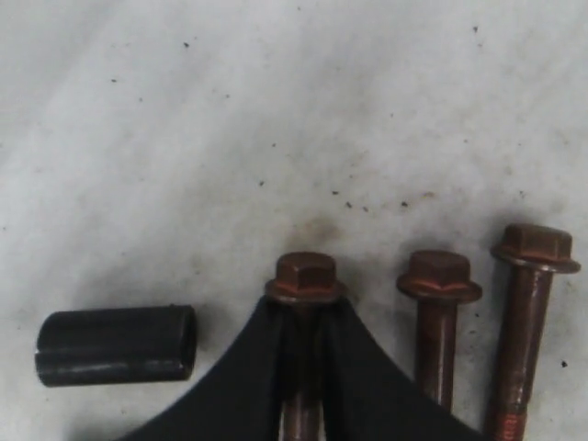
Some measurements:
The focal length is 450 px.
Input: Could you tell me whether the black sleeve would fit into a gap 4 cm wide? Return JSON.
Output: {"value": true}
Input: Find the distance between the black sleeve and the camera. Report lengths in cm. Return JSON.
Output: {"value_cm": 10.6}
